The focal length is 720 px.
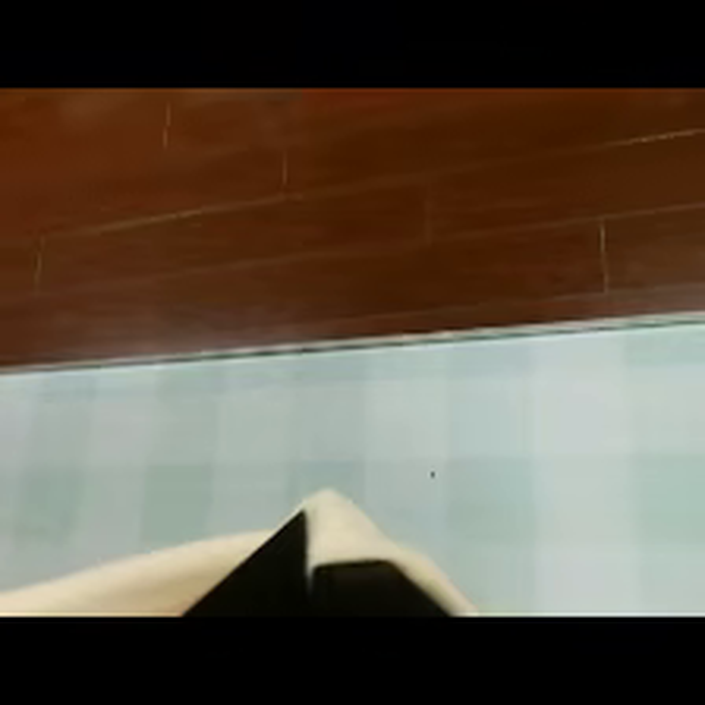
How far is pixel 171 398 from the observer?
0.385 meters

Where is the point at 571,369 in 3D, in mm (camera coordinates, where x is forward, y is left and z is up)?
(325, -119, 10)

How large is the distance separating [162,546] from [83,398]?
0.100 m

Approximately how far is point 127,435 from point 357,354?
0.131m

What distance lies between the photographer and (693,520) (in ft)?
0.934

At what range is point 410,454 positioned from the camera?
33.4 cm

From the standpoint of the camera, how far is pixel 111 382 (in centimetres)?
40.0

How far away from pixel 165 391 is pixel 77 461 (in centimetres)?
6.0

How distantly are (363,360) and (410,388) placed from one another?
1.14 inches

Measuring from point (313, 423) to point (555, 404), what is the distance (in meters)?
0.113

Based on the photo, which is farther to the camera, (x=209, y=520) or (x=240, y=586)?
(x=209, y=520)

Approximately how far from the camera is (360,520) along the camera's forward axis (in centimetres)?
32.9

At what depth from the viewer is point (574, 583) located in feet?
0.967

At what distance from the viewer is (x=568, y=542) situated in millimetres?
302

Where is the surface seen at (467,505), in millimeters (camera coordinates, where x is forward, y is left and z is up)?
(320, -71, -50)

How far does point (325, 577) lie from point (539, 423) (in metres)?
0.183

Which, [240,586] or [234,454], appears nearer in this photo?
[240,586]

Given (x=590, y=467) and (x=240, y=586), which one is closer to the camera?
(x=240, y=586)

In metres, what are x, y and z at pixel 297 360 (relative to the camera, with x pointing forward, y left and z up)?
(0.369, 0.004, 0.016)

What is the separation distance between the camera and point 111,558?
0.366 meters

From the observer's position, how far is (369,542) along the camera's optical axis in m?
0.328
